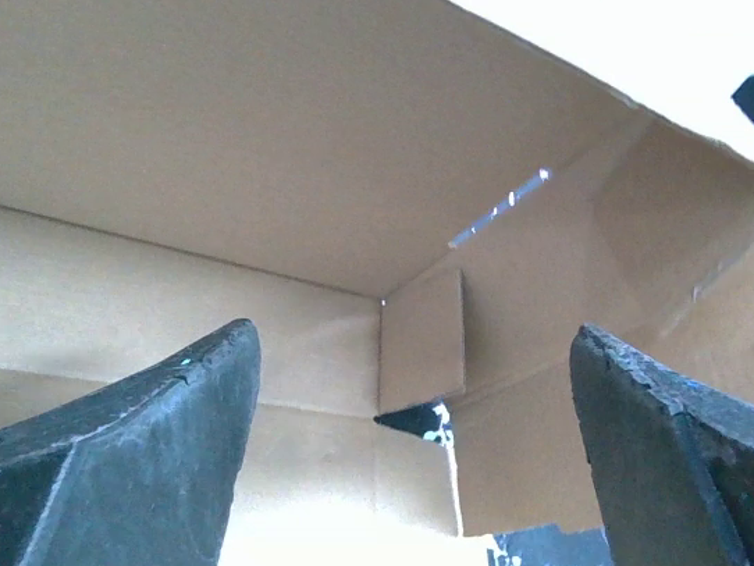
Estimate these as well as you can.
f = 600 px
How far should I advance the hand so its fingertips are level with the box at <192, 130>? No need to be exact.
7 centimeters
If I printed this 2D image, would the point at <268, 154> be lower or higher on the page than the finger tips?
higher
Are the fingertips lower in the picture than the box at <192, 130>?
yes
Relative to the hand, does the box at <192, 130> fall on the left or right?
left
